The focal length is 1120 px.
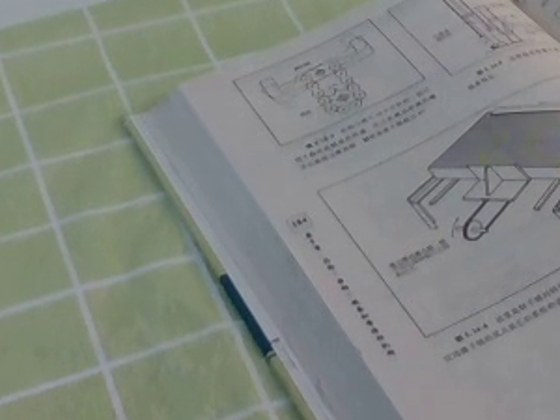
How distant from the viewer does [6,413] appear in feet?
1.30

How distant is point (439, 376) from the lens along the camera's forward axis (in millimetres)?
386

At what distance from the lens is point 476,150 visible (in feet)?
1.49

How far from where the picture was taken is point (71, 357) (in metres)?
0.41

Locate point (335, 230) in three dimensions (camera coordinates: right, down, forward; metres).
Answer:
(0.021, 0.008, 0.438)

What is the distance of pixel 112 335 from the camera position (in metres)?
0.42

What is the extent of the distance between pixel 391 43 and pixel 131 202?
140 mm

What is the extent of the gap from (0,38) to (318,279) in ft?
0.75

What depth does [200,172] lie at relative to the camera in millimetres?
475

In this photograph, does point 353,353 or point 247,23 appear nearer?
point 353,353

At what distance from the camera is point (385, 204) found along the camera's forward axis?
0.44 meters

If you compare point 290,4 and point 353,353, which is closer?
point 353,353

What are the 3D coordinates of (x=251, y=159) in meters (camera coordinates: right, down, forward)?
(-0.012, -0.021, 0.474)

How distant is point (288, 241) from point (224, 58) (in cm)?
13.4

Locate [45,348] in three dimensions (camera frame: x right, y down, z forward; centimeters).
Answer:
(-8.5, 5.0, 41.5)

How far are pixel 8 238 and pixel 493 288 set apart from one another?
0.19m

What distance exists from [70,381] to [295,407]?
0.267 feet

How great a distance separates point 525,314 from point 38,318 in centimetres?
17.9

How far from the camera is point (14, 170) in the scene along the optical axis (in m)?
0.49

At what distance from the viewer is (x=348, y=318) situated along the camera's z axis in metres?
0.41
